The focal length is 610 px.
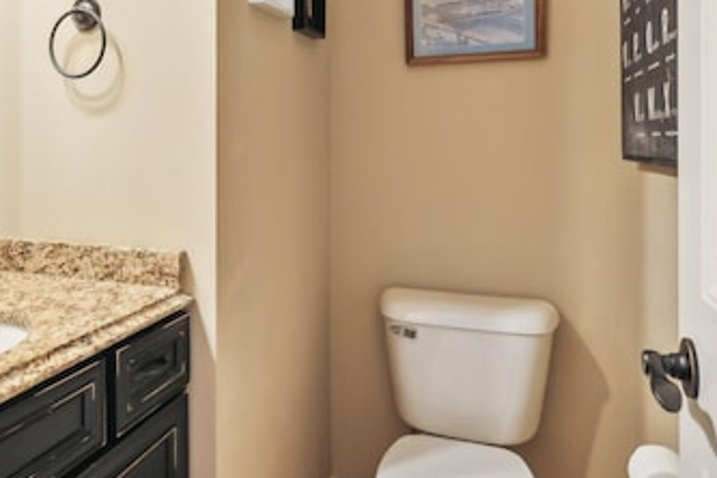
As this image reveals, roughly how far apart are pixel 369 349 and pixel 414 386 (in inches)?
11.2

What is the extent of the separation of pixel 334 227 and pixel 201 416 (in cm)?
92

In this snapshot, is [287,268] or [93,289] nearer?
[93,289]

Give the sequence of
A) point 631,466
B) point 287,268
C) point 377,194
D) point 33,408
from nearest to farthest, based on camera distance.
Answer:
point 33,408
point 631,466
point 287,268
point 377,194

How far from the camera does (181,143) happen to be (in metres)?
1.24

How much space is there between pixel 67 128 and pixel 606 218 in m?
1.50

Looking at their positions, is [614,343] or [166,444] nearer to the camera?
[166,444]

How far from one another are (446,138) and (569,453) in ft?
3.29

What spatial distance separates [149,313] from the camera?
3.72 ft

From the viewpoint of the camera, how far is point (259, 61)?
4.69 feet

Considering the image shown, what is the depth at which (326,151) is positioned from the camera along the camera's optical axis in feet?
6.72

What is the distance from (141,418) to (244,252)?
0.43m

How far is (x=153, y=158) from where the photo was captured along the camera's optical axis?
4.14 feet

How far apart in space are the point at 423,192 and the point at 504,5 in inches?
24.6

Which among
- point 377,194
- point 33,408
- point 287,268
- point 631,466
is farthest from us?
point 377,194

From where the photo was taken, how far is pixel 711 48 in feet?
2.32

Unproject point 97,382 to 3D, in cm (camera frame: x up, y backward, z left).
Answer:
(-23, -100, 43)

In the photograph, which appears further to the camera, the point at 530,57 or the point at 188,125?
the point at 530,57

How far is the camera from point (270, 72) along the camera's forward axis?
1504mm

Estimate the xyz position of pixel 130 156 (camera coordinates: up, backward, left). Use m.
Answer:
(0.18, -1.28, 0.50)

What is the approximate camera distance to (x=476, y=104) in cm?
194

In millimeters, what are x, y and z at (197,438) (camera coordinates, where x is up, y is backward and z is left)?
(-419, -1333, 351)

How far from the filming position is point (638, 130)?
1451mm
